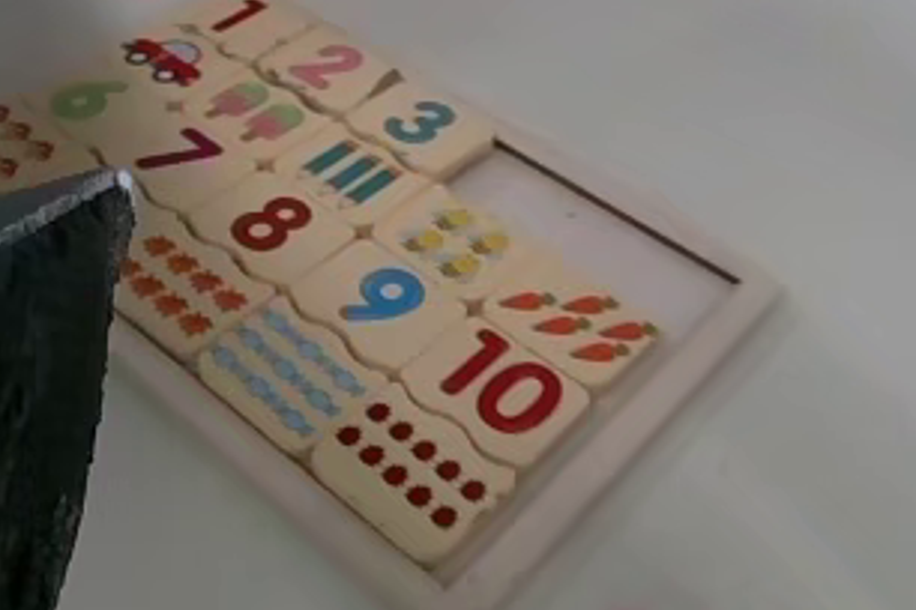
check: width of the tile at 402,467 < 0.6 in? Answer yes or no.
no
